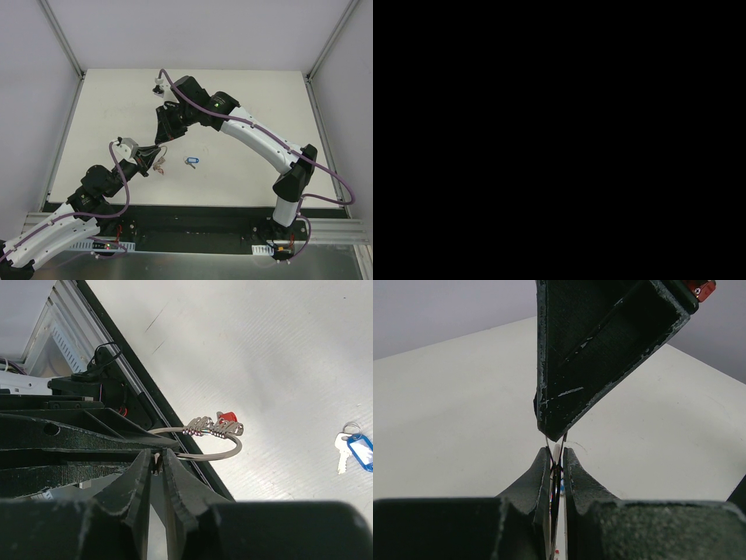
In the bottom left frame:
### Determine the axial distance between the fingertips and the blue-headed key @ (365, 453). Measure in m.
The blue-headed key @ (365, 453): 0.079 m.

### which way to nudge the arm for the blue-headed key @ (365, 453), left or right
I'm going with right.

